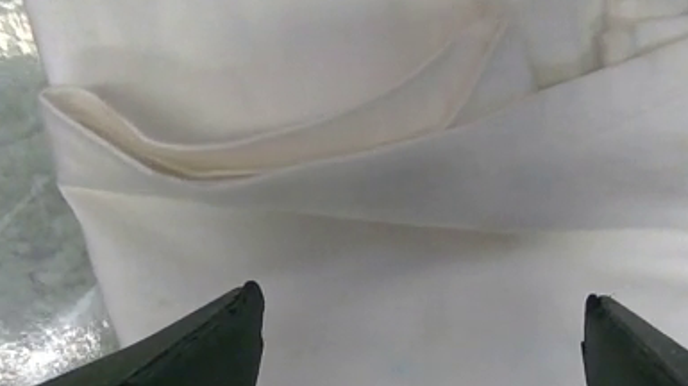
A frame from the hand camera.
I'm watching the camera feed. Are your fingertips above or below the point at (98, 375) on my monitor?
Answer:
Above.
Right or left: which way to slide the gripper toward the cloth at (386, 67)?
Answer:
Left.
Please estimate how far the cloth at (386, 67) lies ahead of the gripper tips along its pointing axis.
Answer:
8.8 cm.
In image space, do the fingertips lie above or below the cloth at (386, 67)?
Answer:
Below.
